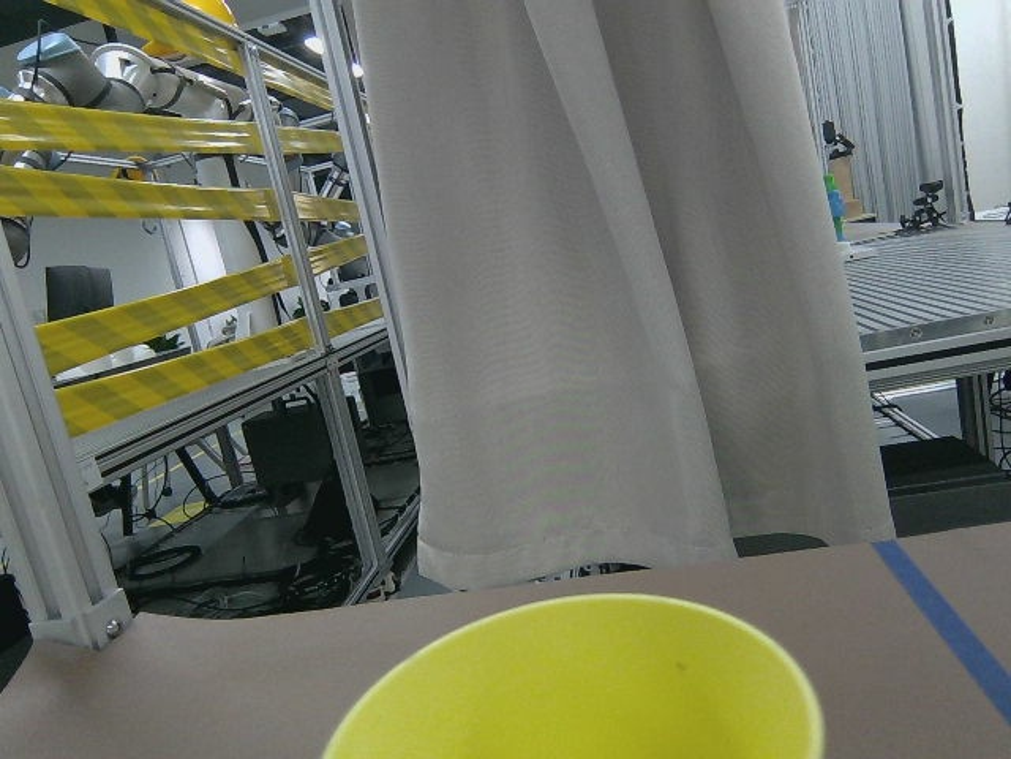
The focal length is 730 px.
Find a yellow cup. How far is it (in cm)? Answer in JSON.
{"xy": [620, 675], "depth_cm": 15.9}
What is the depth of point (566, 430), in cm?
90.7
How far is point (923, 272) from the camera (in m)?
1.210
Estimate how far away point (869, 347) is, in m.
0.855
